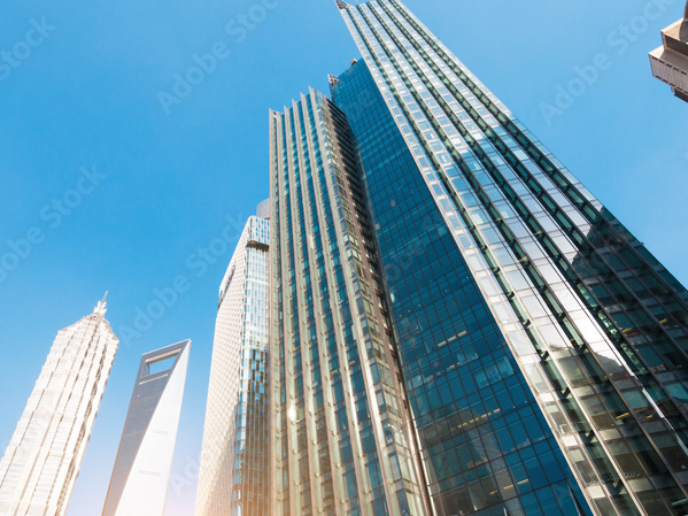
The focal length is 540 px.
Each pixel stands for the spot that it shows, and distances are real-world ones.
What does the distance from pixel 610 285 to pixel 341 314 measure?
29.4 m

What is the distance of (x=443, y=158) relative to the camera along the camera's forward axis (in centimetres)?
7632

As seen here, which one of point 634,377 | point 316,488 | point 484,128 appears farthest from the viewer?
point 484,128

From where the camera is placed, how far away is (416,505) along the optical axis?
4768cm

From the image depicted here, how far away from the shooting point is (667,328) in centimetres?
4813

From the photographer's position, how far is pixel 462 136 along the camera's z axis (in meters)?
80.1

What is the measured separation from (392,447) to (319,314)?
24.0 m

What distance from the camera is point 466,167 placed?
73.2 m

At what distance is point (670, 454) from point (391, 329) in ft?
102

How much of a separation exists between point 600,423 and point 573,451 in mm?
3255

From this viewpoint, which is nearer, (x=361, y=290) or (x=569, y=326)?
(x=569, y=326)

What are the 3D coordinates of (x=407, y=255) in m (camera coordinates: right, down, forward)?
(7.86, -0.33, 70.06)

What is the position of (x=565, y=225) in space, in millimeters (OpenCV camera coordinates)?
(23537, -3488, 60923)

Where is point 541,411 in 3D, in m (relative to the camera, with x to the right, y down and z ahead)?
(15.35, 12.04, 44.69)

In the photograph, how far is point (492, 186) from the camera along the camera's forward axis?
69054mm

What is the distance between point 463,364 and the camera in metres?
53.5

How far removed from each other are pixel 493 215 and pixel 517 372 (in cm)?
2222

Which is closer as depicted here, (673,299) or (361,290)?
(673,299)

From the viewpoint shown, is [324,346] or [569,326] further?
[324,346]

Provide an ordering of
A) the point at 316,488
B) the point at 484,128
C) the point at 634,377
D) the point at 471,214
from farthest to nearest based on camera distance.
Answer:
the point at 484,128 > the point at 471,214 > the point at 316,488 > the point at 634,377

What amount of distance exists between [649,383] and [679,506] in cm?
945

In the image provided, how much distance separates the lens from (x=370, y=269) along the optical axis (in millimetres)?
73544

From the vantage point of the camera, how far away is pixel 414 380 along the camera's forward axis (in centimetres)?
5735
